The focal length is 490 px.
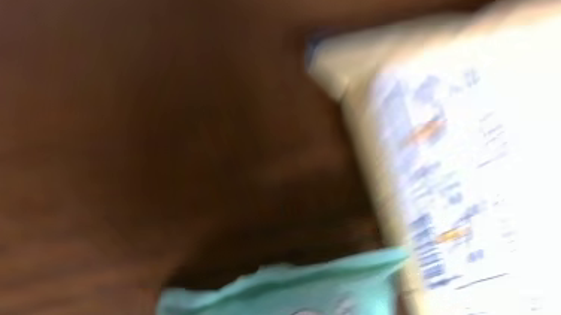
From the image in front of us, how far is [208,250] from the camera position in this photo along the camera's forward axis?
0.18 metres

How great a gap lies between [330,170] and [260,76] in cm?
4.6

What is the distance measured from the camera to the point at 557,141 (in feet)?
0.50

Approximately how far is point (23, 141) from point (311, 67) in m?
0.11

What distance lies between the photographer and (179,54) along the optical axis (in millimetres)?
193

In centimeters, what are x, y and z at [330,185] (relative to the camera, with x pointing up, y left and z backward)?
(-1.1, -1.9, -18.8)

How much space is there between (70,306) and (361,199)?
0.12 m

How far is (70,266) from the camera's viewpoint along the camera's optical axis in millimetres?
176

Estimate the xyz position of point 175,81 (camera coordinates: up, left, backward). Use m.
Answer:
(0.029, 0.041, -0.191)

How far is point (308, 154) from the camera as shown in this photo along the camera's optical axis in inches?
7.45

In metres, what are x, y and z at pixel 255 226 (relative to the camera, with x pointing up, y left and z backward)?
(-0.026, 0.009, -0.183)

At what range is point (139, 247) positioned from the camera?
0.589ft

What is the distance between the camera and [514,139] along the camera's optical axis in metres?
0.15

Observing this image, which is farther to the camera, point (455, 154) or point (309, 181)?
point (309, 181)

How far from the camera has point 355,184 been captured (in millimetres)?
188

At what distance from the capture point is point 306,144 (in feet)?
0.62

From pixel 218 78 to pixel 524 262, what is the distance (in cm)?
12.7

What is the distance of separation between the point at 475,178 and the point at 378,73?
0.05m

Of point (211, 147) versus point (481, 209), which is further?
point (211, 147)

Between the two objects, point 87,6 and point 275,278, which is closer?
point 275,278

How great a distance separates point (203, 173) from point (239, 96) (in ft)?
0.11
